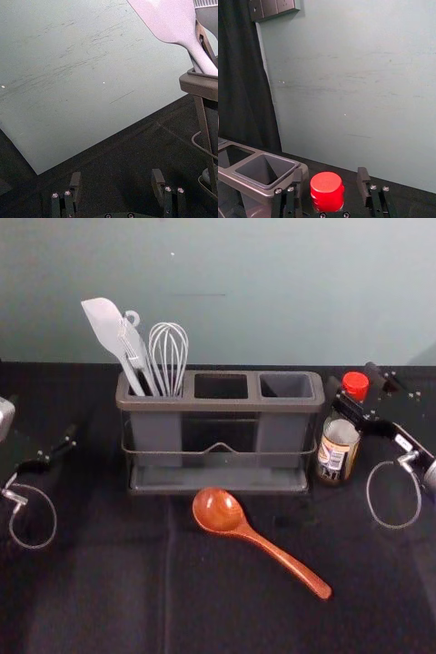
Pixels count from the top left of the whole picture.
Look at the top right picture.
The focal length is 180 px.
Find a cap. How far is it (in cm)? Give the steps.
Pixel: (326, 186)
Opposite edges: (310, 192), (344, 192)
Apparent size = 344 − 310 = 34 px
True size ≈ 3.1 cm
Distance from the camera = focal length × true size / apparent size = 180 × 3.1 / 34 = 16.4 cm
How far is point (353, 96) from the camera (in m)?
0.71
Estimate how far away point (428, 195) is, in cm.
35.0
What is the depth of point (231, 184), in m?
0.20
